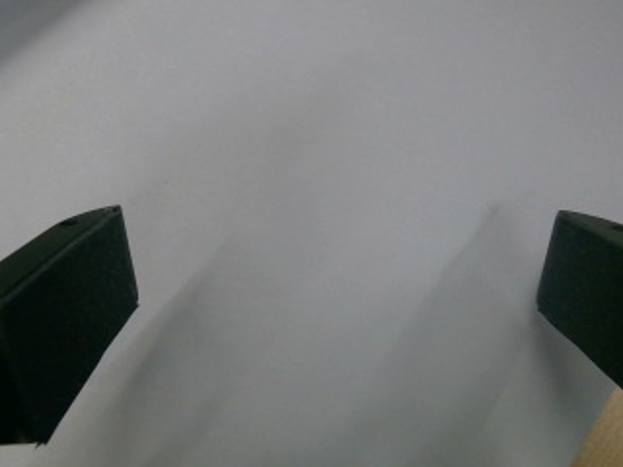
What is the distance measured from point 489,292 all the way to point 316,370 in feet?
0.158

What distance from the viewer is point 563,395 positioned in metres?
0.098

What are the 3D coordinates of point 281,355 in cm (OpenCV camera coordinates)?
(-0.8, 3.0, 10.5)

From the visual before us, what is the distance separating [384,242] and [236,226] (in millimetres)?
42

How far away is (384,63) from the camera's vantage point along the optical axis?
0.139 m

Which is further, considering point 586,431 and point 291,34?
point 291,34

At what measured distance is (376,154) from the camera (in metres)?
0.126

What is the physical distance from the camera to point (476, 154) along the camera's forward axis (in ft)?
0.406

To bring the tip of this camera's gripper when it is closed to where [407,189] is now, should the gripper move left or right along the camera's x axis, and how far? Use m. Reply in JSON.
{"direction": "right", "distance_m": 0.019}

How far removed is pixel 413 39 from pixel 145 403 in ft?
0.448

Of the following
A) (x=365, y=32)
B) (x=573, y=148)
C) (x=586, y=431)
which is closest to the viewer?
(x=586, y=431)

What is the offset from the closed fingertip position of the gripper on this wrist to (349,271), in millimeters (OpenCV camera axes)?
(1, 8, 1)

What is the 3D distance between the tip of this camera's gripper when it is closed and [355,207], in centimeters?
1.3

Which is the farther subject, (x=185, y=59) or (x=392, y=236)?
(x=185, y=59)

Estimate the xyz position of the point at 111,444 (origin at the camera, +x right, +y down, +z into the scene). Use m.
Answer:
(-0.048, 0.051, 0.100)

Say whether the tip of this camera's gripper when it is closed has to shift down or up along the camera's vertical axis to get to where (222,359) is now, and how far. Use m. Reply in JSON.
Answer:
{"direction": "down", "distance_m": 0.030}

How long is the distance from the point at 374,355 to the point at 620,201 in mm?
80

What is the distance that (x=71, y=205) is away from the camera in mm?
126

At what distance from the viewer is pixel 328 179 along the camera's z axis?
0.406 ft

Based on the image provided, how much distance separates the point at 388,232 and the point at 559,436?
2.42 inches

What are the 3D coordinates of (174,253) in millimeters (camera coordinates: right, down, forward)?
(-38, 6, 118)

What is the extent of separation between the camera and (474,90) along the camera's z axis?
0.435ft

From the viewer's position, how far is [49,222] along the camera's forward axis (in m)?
0.124

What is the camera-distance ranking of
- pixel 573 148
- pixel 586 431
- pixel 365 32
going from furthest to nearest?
pixel 365 32, pixel 573 148, pixel 586 431

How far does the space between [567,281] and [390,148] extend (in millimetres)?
62

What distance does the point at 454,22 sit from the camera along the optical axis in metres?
0.144
